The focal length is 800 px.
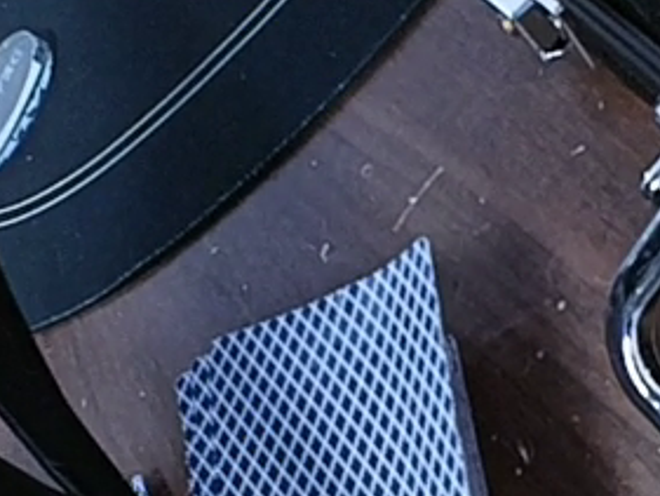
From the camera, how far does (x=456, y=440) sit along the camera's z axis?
12.8cm

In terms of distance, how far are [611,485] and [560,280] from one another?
0.042 metres

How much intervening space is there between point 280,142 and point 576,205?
8.7 cm

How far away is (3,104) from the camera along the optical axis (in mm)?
318

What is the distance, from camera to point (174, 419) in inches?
8.32

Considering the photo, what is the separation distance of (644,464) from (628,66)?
7.2 cm

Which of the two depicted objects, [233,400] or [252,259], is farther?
[252,259]

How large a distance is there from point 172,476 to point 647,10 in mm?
160

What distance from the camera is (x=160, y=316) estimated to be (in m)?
0.227

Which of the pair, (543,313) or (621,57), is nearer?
(621,57)

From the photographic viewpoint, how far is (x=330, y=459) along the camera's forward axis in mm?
147

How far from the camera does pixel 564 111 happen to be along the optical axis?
0.547 ft

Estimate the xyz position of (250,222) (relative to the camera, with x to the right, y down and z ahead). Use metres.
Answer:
(-0.022, -0.007, 0.216)

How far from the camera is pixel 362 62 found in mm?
206

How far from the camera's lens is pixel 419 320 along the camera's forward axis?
0.142 meters

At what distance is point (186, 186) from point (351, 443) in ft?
0.371

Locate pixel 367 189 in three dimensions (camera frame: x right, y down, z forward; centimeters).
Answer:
(0.9, -1.4, 19.4)

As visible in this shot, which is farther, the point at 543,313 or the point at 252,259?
the point at 252,259

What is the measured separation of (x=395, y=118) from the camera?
196 millimetres

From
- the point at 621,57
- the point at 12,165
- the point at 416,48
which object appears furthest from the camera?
the point at 12,165

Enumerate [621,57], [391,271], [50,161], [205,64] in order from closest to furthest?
1. [621,57]
2. [391,271]
3. [205,64]
4. [50,161]

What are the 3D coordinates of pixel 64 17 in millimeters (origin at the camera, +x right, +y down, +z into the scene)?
(-117, -100, 327)

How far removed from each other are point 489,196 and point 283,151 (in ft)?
0.219
